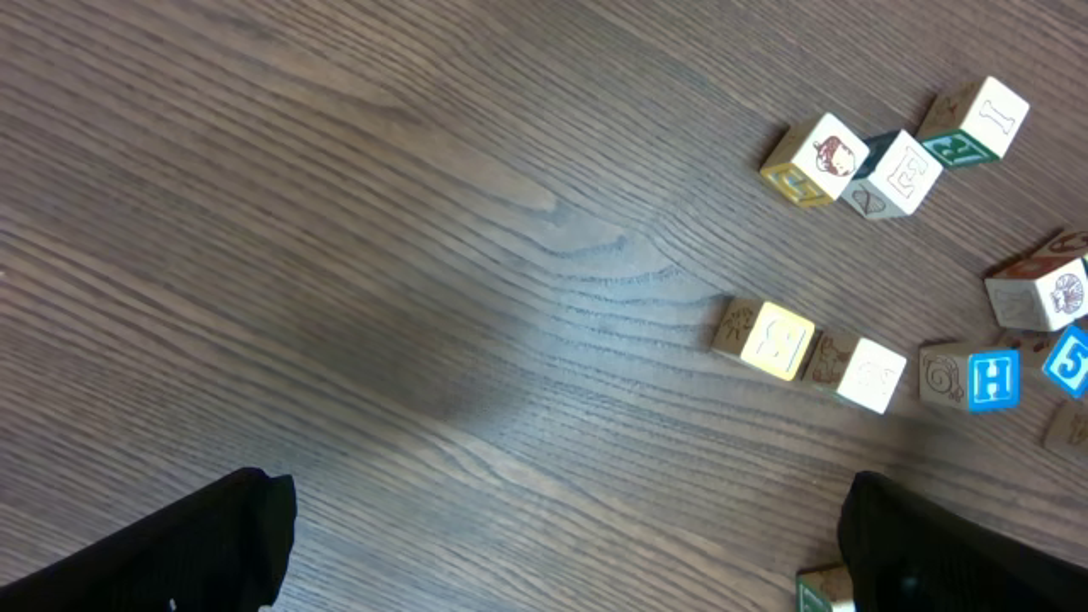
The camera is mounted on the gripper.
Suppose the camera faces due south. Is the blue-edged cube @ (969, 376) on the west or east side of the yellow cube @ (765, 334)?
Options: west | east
west
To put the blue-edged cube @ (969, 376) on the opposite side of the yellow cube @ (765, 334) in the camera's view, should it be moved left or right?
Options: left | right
left
